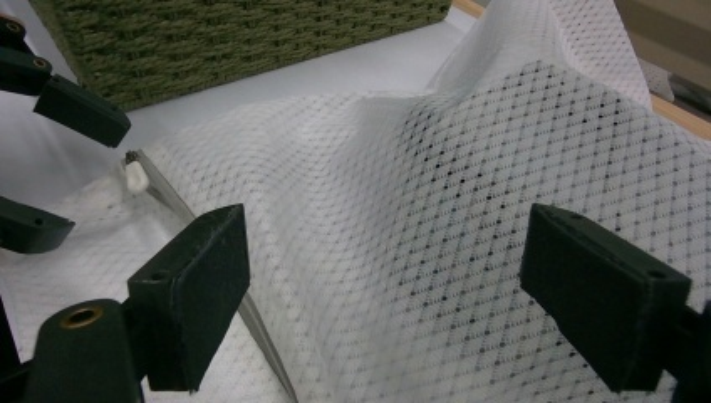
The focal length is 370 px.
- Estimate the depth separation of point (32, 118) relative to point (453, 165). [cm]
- approximately 7.2 centimeters
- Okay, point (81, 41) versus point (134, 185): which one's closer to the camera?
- point (134, 185)
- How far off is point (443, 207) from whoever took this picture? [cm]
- approximately 17.1 centimeters
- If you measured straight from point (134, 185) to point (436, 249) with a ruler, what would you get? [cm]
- approximately 15.2 centimeters
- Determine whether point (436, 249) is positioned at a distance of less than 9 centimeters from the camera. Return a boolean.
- false
